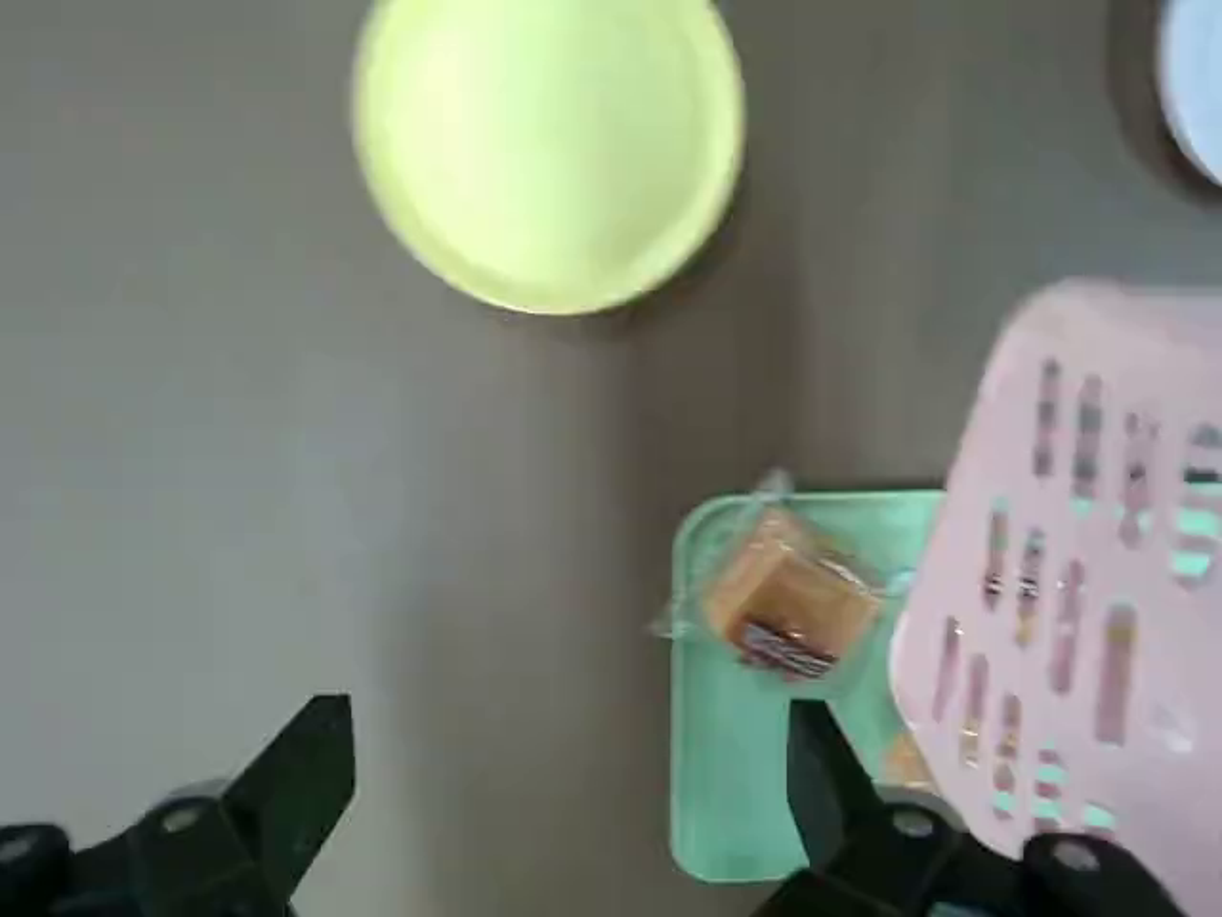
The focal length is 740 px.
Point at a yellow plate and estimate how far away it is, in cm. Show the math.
Pixel: (548, 142)
Opposite edges: (358, 158), (741, 158)
Apparent size = 741 - 358 = 383 px
Real size ~ 19.1 cm
Depth = focal length * real size / apparent size = 740 * 19.1 / 383 = 36.9 cm
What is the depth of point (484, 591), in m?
0.435
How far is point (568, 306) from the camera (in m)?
0.386
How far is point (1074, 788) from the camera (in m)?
0.179
